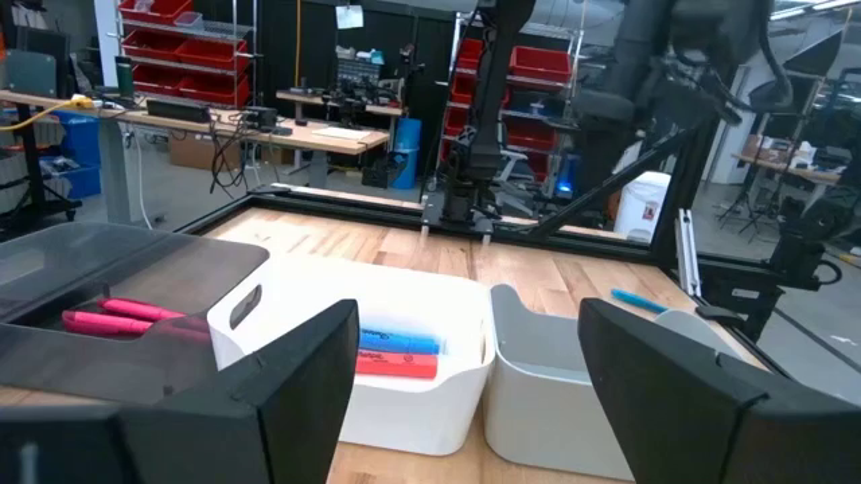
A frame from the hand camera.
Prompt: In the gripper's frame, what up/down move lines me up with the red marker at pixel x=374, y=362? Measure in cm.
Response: 17 centimetres down.

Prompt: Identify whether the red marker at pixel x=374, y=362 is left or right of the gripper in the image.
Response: Left.

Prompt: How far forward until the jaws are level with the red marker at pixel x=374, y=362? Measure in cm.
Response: 23 centimetres.

